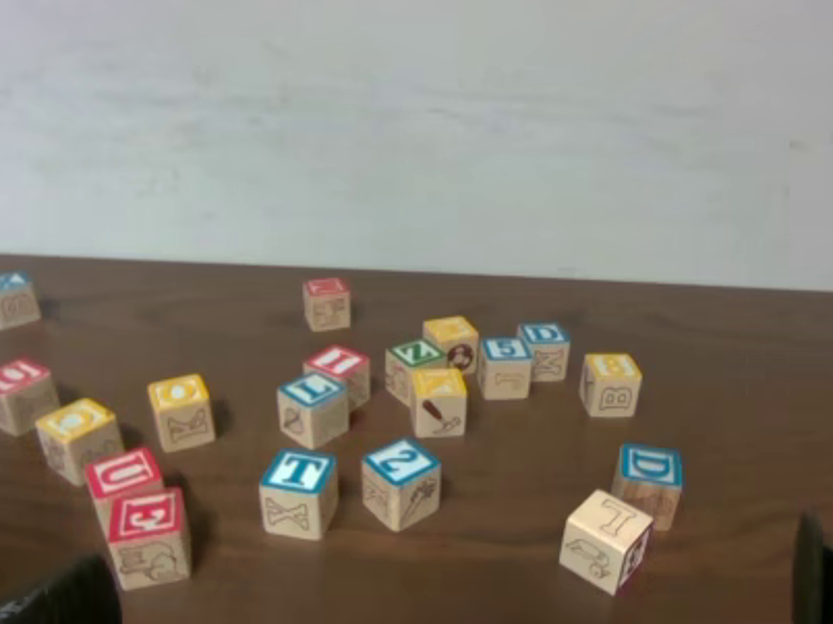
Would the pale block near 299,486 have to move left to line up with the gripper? no
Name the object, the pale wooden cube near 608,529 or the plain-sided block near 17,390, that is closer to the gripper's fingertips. the pale wooden cube
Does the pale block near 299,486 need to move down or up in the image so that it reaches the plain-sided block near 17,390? up
